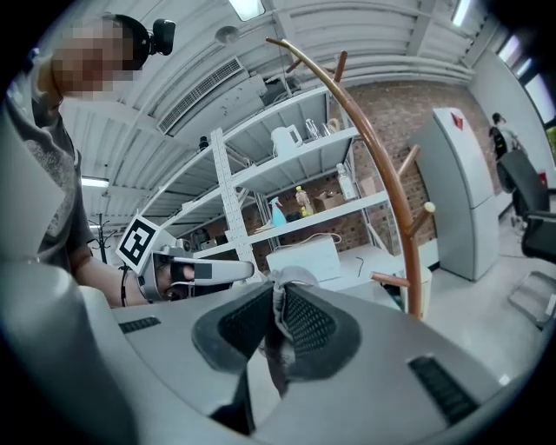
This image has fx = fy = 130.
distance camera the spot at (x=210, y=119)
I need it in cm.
126 centimeters.
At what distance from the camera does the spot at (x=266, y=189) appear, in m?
1.27 meters.
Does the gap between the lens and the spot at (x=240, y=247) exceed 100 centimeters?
Nope.
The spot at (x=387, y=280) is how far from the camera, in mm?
196 millimeters.
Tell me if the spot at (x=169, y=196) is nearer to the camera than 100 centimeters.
Nope.
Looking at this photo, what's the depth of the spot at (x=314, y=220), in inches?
29 inches.
